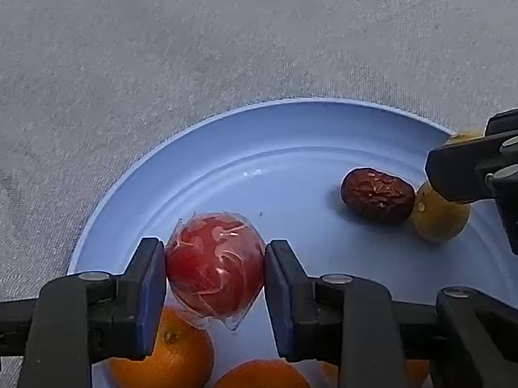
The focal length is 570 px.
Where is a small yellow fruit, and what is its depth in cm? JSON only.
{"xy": [439, 219], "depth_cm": 22.3}
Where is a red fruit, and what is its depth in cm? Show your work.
Pixel: (216, 253)
Edges: (214, 212), (214, 317)
Size in the image = 317 - 212 = 105 px
True size ≈ 3.0 cm
Distance = focal length * true size / size in the image = 570 * 3.0 / 105 = 16.3 cm
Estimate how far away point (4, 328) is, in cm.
9.2
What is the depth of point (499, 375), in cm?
6.5
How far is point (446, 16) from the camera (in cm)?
35.5
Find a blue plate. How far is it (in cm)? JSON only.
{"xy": [274, 165], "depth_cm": 26.7}
